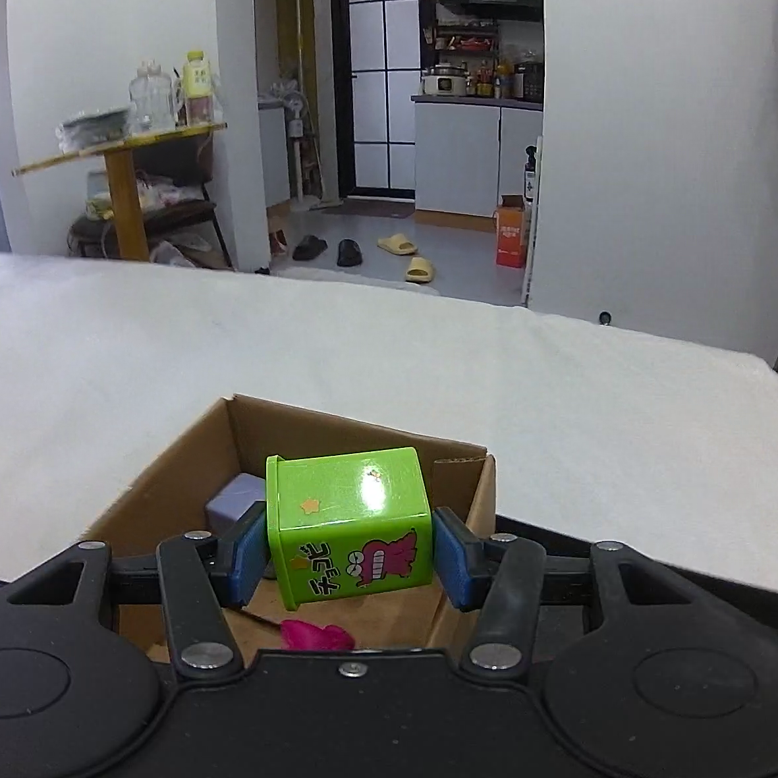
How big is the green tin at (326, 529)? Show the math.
Real size ≈ 4.0 cm
Endpoints: (268, 534), (431, 522)
Size in the image = √((431 − 268)² + (534 − 522)²) = 163 px
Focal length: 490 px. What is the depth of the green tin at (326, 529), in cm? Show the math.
Distance from the camera = focal length × real size / size in the image = 490 × 4.0 / 163 = 12.0 cm
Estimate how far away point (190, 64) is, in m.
0.896
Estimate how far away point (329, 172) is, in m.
3.108
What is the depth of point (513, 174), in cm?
227.4
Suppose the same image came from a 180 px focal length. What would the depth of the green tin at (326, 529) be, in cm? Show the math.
Distance from the camera = focal length × real size / size in the image = 180 × 4.0 / 163 = 4.4 cm
